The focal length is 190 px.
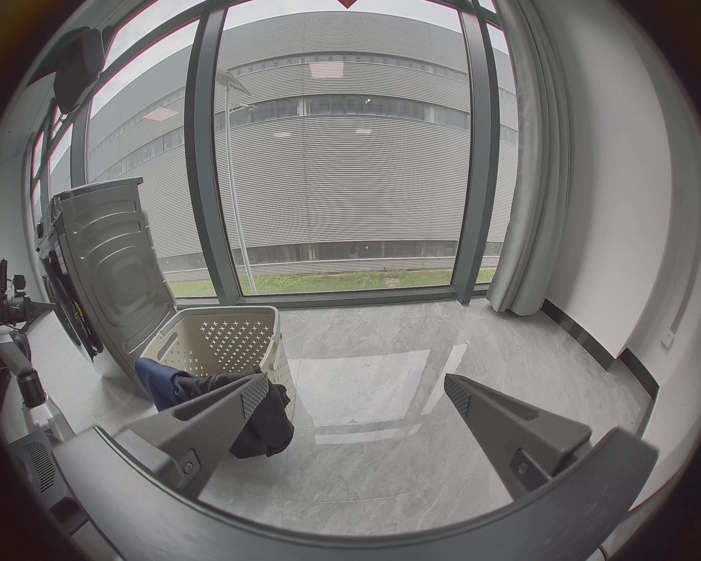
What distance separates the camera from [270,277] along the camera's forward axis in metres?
1.094

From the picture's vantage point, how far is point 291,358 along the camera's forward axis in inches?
30.01

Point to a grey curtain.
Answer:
(533,183)

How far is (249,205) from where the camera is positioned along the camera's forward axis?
898 mm

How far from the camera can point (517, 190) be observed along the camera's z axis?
739 millimetres

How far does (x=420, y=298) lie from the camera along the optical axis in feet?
3.759

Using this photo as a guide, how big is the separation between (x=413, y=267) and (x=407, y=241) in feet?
0.588

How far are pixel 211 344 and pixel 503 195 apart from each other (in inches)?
63.59

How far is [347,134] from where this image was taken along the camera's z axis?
0.785m

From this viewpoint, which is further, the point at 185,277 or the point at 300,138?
the point at 185,277

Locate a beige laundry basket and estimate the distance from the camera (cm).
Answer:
(218, 335), 53.8 cm

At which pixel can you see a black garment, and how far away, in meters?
(267,424), 0.309 meters

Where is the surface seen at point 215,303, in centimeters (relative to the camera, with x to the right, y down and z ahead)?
(-86.3, 14.8, 105.7)

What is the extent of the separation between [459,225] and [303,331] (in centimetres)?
108.1

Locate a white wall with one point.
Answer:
(620,183)

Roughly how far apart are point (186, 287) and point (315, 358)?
3.456 ft

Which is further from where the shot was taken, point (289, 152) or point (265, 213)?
point (265, 213)

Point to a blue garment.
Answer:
(157, 379)

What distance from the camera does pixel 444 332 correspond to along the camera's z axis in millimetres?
892

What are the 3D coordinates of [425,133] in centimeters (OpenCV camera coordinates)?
(38.6, -75.9, 79.8)

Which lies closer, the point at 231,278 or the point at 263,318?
the point at 263,318

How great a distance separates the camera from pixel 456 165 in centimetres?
87.8

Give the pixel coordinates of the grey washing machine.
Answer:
(110, 255)
